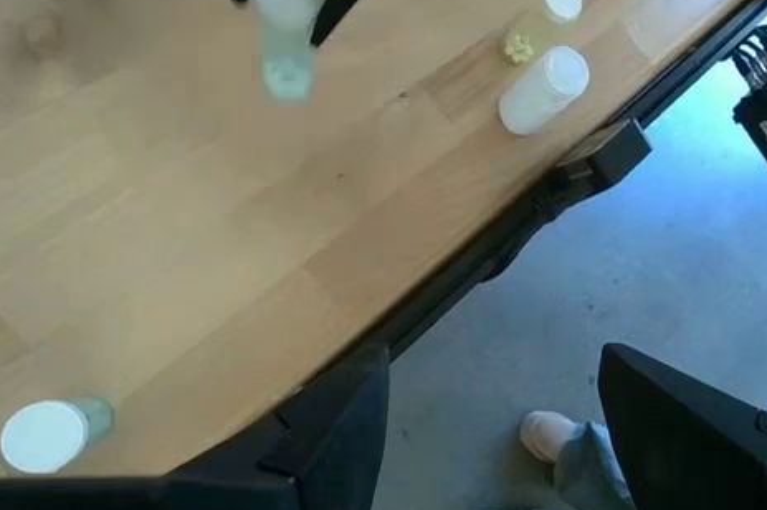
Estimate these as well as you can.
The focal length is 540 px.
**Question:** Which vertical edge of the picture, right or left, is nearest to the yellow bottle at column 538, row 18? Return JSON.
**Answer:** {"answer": "right"}

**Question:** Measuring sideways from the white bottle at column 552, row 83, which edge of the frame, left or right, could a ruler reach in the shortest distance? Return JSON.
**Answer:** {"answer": "right"}

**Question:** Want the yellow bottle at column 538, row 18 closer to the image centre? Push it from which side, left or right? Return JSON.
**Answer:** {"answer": "right"}

